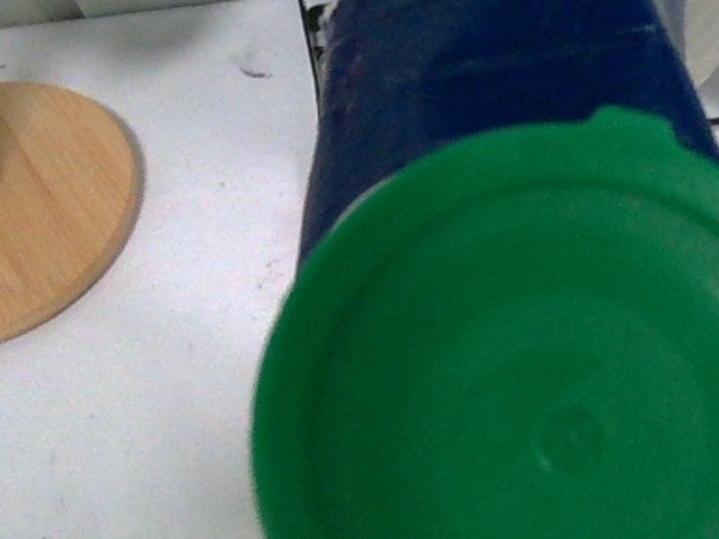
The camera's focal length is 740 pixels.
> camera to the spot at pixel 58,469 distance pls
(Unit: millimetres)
246 mm
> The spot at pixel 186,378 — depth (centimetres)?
26.1 cm
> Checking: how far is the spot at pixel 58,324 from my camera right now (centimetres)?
27.7 cm
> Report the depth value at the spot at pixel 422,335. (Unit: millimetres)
54 mm
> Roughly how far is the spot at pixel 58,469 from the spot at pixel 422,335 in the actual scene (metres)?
0.225 m
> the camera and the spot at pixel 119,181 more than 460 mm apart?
no
